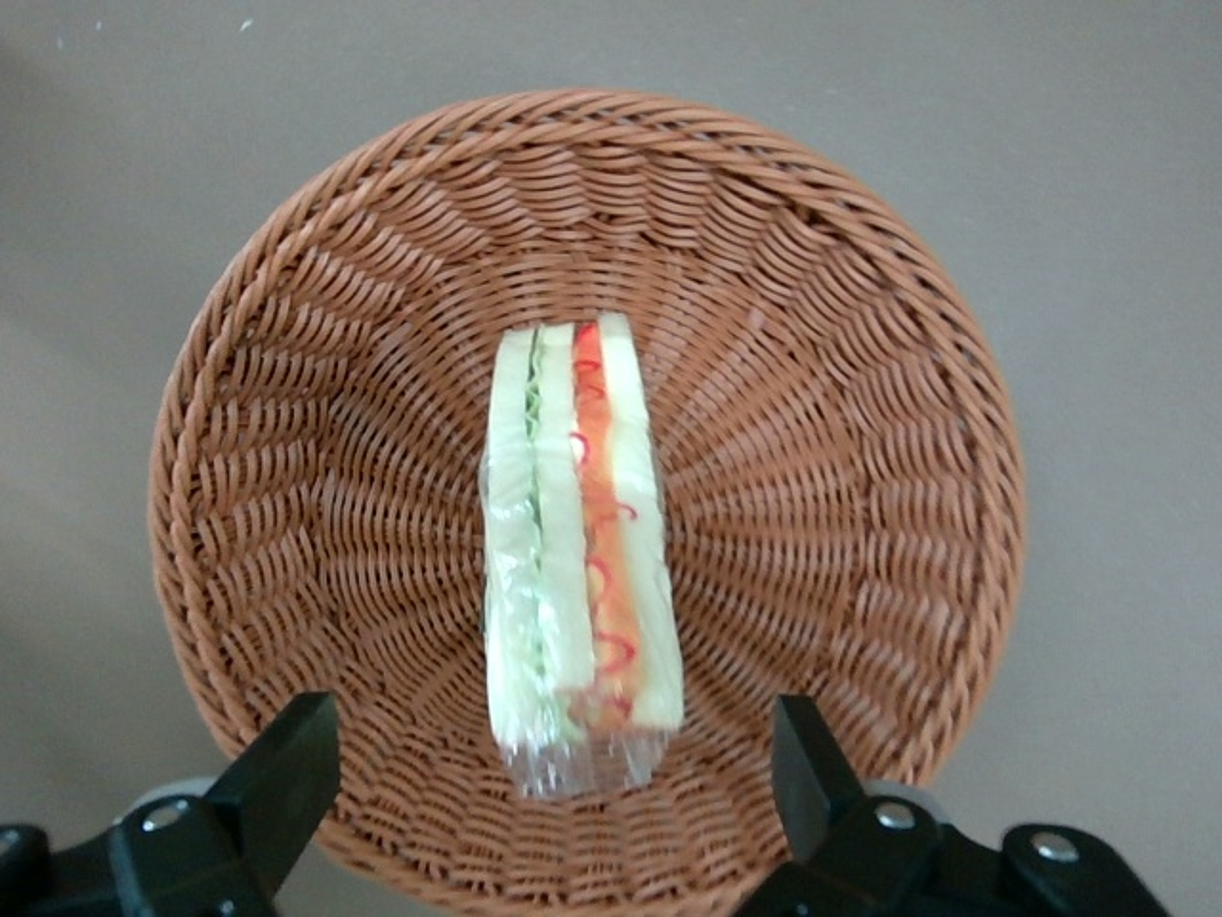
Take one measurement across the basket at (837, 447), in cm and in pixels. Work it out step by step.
Real size ≈ 29.2 cm
Edge pixels: (151, 503), (1022, 503)
Size in the image = 1022 - 151 = 871 px
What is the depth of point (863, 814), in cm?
10.5
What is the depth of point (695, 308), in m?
0.281
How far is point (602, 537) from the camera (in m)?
0.204
